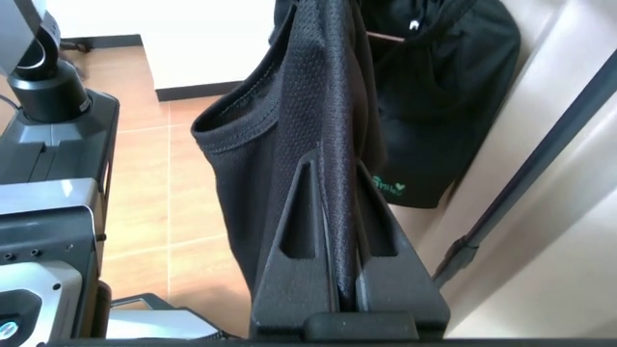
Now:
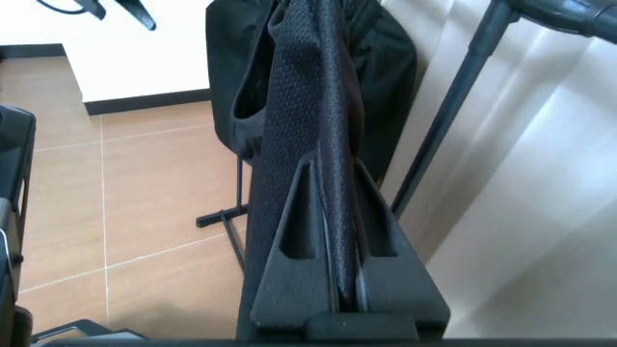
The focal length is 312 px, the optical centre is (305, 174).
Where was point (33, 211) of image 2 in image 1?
[110, 188]
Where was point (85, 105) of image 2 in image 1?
[156, 92]
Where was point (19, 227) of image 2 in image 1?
[104, 207]
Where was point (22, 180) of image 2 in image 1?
[107, 162]
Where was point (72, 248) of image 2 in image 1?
[141, 225]
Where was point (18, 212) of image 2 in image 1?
[103, 192]
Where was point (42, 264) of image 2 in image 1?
[116, 237]
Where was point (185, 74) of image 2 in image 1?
[248, 63]
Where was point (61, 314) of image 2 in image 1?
[130, 285]
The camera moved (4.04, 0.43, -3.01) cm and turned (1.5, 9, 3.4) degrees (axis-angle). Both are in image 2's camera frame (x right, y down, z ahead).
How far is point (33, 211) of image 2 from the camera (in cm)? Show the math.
Match in image 1: (110, 188)
Lens distortion: small
With the camera's turn undone = (110, 188) rotated by (-1.5, -9, -3.4) degrees = (35, 213)
Shift in x = 35 − 33 = 2 px, too small to triangulate
Depth by eye ≈ 129.3 cm
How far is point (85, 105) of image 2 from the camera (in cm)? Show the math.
Match in image 1: (156, 92)
Lens distortion: small
With the camera's turn undone = (156, 92) rotated by (-1.5, -9, -3.4) degrees = (87, 105)
Shift in x = 87 − 85 = 2 px, too small to triangulate
Depth by eye ≈ 180.9 cm
